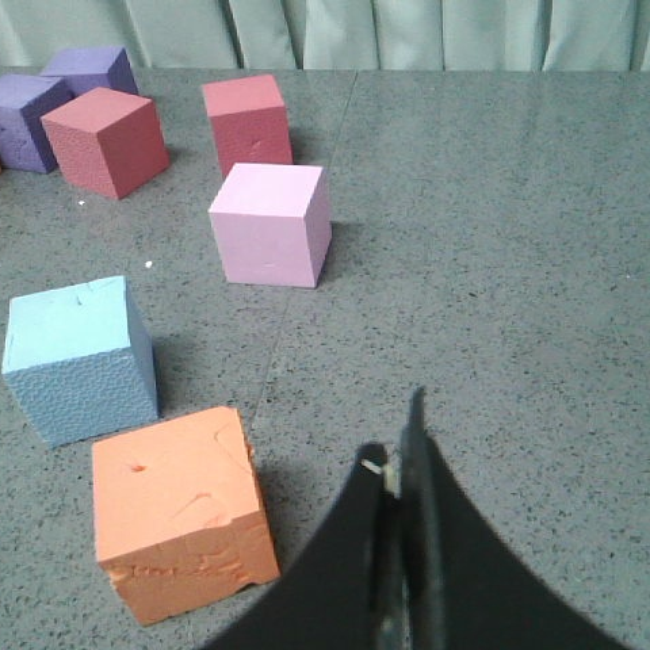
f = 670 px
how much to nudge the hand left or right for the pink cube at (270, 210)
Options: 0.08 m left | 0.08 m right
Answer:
0.08 m left
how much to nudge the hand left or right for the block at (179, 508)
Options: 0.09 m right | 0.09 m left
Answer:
0.09 m left
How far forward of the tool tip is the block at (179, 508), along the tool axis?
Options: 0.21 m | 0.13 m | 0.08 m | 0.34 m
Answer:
0.13 m
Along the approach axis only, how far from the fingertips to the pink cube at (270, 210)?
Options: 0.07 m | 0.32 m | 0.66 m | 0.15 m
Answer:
0.32 m
